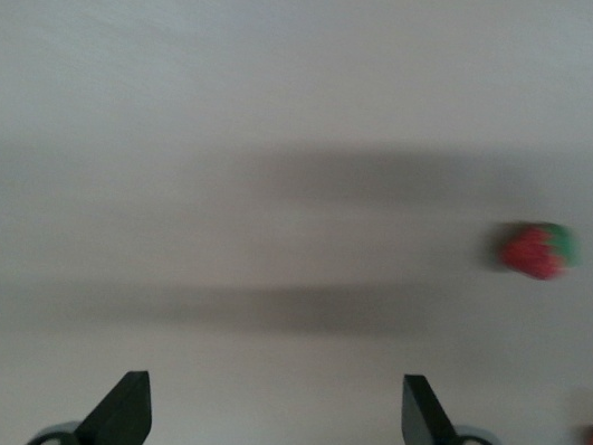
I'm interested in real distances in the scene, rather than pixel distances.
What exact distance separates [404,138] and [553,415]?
0.23m

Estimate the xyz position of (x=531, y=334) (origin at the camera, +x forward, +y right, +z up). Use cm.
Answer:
(28.1, 15.6, -7.5)

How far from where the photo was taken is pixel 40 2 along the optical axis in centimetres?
22.3

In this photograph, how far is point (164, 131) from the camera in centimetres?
24.1

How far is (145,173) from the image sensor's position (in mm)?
248

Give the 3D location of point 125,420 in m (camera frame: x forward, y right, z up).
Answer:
(0.130, -0.051, -0.060)

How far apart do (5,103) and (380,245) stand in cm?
22.4

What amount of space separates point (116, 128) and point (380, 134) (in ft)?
0.48

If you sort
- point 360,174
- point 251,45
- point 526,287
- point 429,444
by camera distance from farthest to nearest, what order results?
point 526,287
point 360,174
point 251,45
point 429,444

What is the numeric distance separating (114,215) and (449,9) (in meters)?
0.22

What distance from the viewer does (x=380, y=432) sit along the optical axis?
30.0 centimetres

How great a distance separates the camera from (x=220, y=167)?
0.25m

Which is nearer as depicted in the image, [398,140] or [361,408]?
[398,140]

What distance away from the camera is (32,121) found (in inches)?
9.41

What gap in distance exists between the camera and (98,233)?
0.26 m

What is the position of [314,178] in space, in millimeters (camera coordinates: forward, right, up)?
(250, 10, 25)

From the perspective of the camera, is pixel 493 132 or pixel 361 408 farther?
pixel 361 408

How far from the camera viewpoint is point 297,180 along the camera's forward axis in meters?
0.25

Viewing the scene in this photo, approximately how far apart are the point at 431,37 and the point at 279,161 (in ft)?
0.35

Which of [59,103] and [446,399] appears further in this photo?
[446,399]

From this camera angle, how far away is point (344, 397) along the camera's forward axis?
291mm

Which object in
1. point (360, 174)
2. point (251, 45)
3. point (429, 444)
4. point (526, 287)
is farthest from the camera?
point (526, 287)

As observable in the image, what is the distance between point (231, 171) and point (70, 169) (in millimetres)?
91
